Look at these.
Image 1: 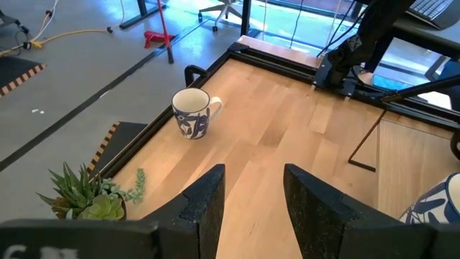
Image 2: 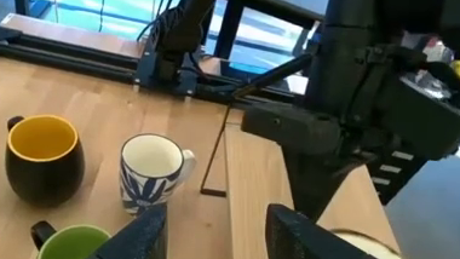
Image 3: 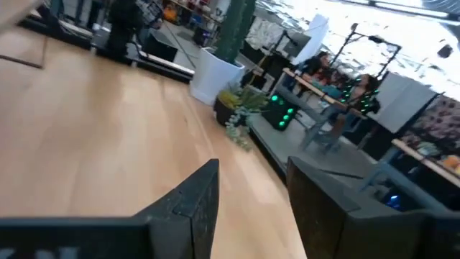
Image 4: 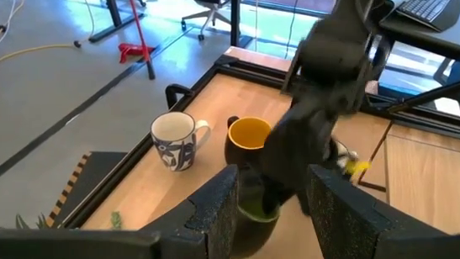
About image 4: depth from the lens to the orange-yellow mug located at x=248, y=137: 55 cm
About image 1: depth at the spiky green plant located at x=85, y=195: 39 cm
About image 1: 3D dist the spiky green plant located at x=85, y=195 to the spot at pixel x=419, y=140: 61 cm
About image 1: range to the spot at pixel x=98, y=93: 197 cm
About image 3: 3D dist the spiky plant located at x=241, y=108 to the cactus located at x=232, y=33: 20 cm
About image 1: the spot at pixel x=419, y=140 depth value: 43 cm
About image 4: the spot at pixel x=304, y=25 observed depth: 316 cm
